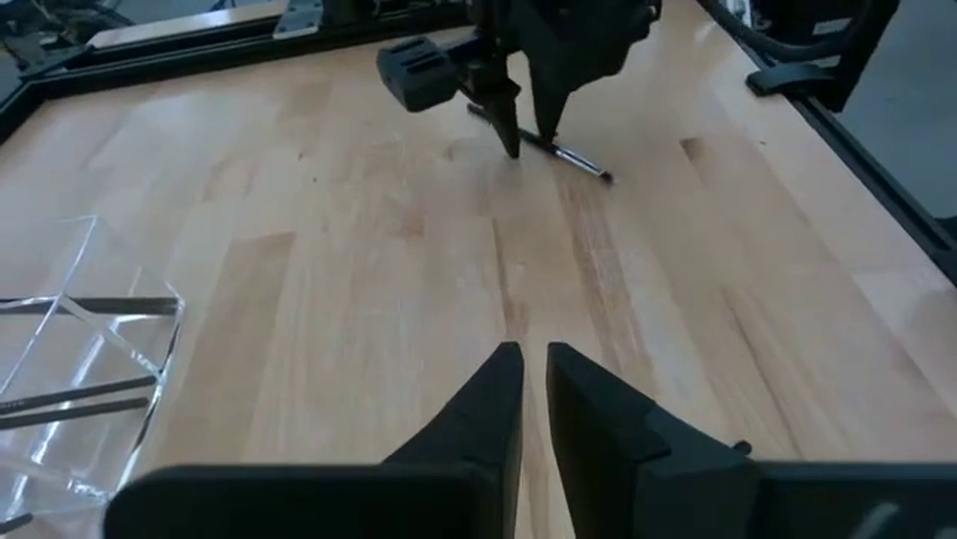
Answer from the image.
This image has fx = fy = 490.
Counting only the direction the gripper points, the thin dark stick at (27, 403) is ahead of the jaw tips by 9.6 cm.
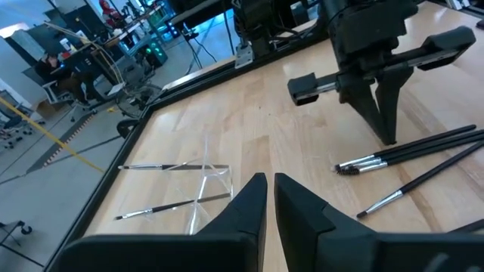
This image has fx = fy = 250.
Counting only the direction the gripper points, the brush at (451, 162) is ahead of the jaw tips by 12.6 cm.
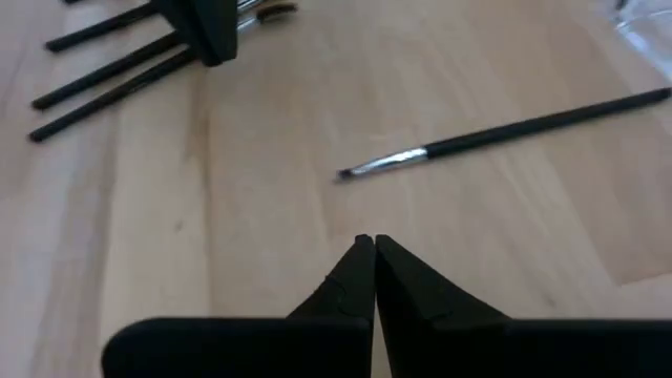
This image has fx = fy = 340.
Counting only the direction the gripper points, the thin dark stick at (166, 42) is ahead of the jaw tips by 11.5 cm.
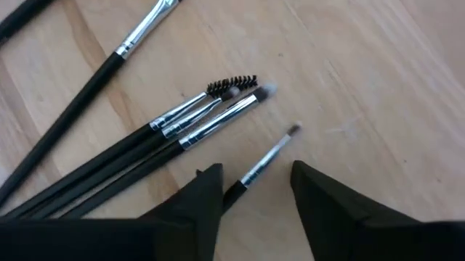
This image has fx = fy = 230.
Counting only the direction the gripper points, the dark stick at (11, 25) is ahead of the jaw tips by 3.5 cm.
